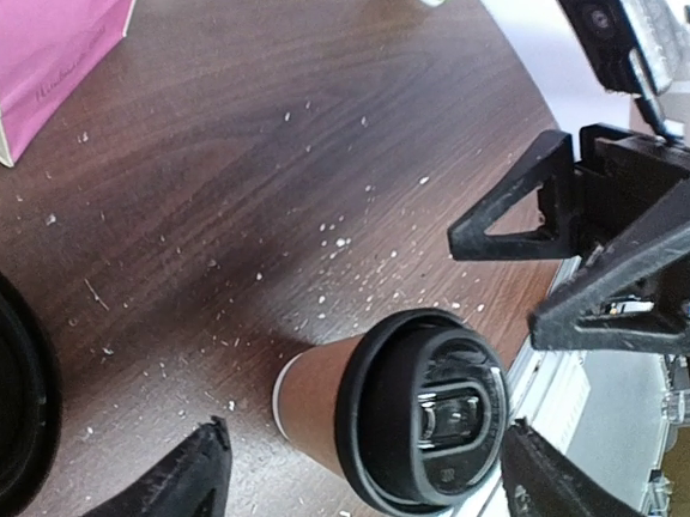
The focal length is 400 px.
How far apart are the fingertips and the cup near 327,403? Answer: 5 cm
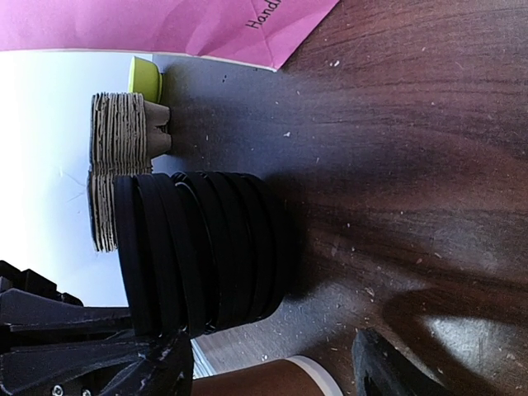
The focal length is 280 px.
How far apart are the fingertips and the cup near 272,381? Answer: 5 cm
